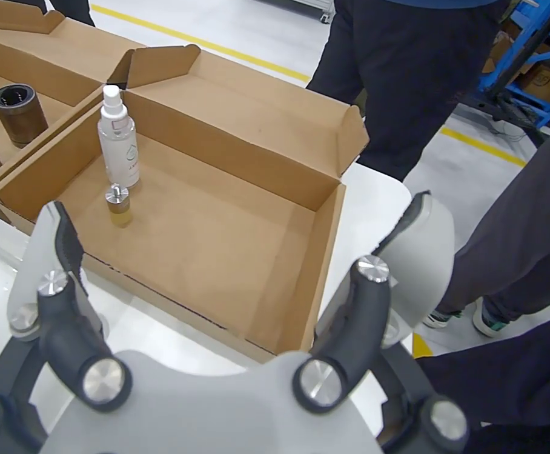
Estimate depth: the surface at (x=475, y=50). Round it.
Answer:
49 cm
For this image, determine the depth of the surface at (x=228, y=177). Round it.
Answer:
41 cm
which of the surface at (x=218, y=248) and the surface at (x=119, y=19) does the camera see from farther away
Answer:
the surface at (x=119, y=19)
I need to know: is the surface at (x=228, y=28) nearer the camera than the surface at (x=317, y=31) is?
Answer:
yes
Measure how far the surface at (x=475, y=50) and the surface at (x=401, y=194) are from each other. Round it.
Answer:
28 cm
